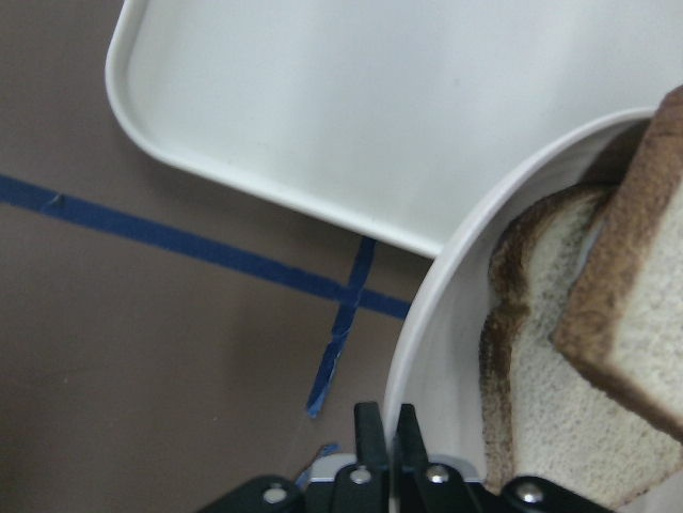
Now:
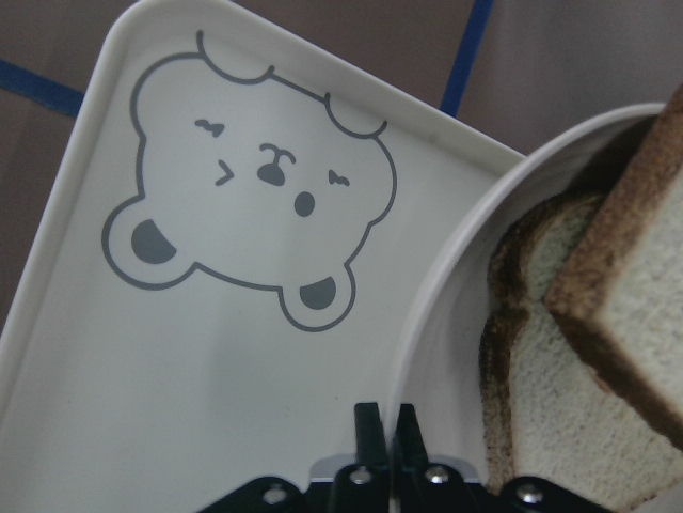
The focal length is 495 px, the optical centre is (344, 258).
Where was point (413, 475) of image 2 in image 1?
on the gripper
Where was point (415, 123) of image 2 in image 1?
out of view
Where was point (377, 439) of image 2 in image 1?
on the gripper
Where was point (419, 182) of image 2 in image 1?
out of view
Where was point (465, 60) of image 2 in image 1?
out of view
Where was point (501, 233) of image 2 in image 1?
moved
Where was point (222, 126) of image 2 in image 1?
out of view
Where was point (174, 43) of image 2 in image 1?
out of view
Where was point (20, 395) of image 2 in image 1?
[146, 19]
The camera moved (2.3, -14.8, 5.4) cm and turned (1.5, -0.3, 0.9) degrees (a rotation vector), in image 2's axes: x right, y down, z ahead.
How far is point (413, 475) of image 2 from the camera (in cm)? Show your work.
Match in image 1: it moves with the camera, so can't triangulate
Depth ~ 11.4 cm
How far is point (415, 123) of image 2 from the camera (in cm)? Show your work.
Match in image 1: out of view, so can't triangulate
Depth ~ 23.0 cm
